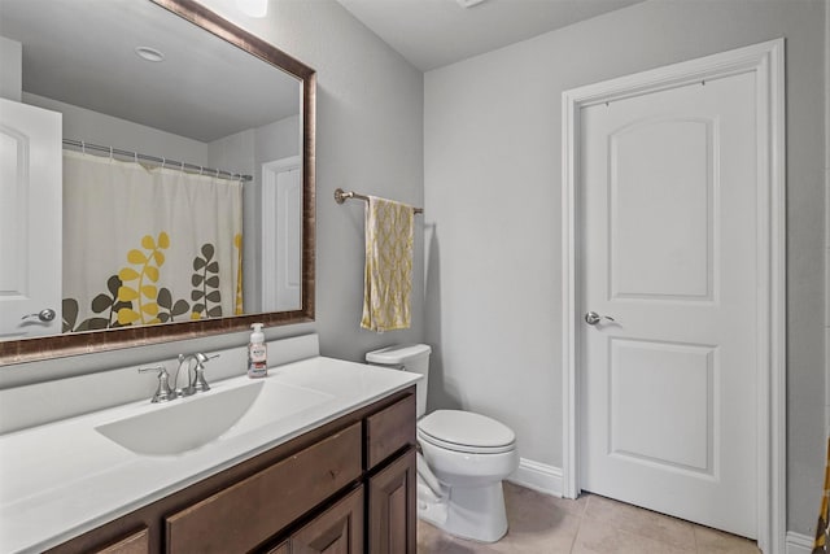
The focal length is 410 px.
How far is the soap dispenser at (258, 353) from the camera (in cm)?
131.5
